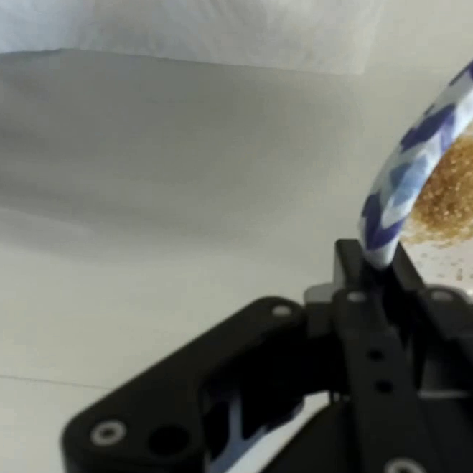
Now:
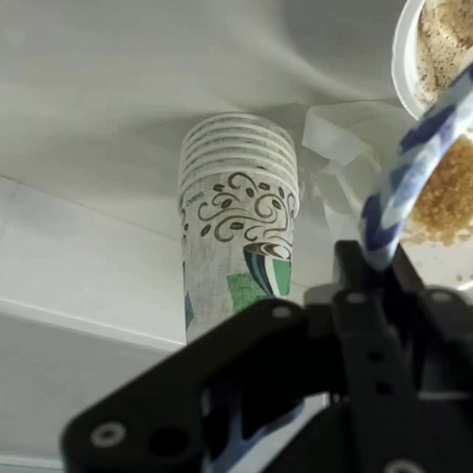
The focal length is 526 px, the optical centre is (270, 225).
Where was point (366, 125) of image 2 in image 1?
out of view
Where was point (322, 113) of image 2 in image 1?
out of view
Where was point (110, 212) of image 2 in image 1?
hidden
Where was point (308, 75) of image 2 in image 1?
out of view
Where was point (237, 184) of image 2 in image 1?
hidden
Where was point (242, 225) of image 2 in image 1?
hidden
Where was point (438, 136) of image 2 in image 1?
moved
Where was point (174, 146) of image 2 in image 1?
hidden
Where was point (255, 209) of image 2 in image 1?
hidden
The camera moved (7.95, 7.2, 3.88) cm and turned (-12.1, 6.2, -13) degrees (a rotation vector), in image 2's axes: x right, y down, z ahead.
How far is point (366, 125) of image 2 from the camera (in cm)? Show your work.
Same point in image 1: out of view, so can't triangulate
Estimated depth ≈ 37.7 cm
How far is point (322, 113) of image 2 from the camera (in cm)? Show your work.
Same point in image 1: out of view, so can't triangulate
Estimated depth ≈ 37.4 cm
